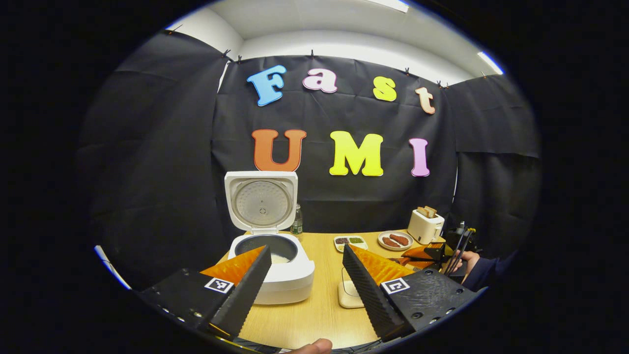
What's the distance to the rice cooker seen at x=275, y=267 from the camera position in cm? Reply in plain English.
The depth is 28.6 cm.
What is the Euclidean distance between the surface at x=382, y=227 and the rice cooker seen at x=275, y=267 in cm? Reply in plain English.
They're about 79.2 cm apart.
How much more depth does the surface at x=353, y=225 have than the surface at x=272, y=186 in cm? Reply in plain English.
Approximately 41.1 cm.
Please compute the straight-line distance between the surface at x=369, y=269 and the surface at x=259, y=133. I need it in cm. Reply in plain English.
Just about 85.4 cm.
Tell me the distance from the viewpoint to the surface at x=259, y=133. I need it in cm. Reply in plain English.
Depth: 79.2 cm.
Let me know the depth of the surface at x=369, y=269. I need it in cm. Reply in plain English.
9.2 cm from the camera.
